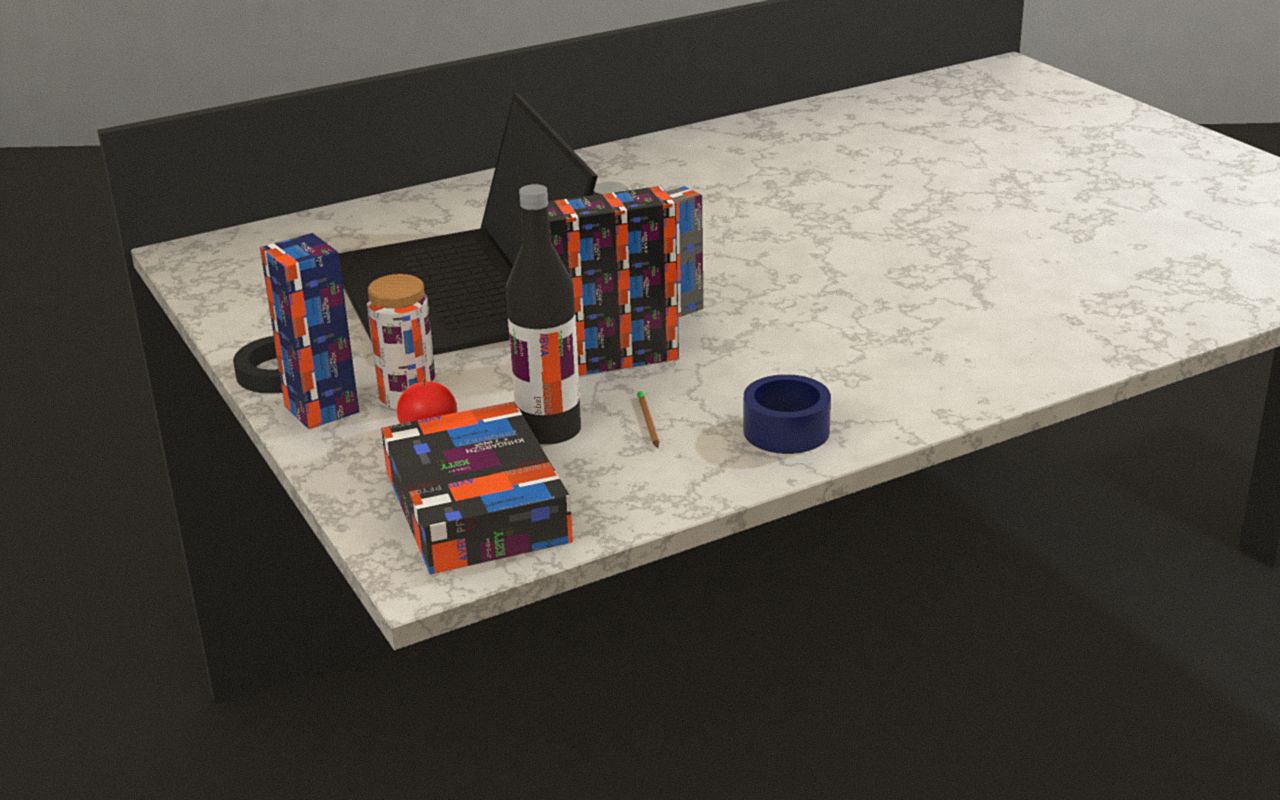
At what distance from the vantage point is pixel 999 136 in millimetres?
2722

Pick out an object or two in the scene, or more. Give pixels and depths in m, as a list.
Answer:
- box (476,487): 1.729 m

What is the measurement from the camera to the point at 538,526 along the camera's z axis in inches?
67.55

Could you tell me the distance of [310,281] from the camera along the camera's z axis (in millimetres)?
1882

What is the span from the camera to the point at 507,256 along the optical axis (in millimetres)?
2319

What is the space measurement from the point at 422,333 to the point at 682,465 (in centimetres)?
35.0

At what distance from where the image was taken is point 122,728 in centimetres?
280.5

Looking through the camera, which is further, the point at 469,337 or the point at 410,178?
the point at 410,178

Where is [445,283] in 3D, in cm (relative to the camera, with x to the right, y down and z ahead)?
(-26.6, -16.0, 226.8)

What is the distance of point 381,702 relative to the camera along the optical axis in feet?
9.330

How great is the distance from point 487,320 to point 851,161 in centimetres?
77.0

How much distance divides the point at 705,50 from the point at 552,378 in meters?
1.073

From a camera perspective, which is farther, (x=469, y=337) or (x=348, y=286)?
(x=348, y=286)

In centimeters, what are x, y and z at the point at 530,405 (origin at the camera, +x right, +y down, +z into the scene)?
(-12.5, 0.6, 189.4)

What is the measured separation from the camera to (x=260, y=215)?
2506 millimetres

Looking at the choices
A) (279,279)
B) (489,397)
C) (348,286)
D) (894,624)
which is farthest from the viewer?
(894,624)

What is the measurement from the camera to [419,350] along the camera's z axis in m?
1.955

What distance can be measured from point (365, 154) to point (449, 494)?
98.1 centimetres
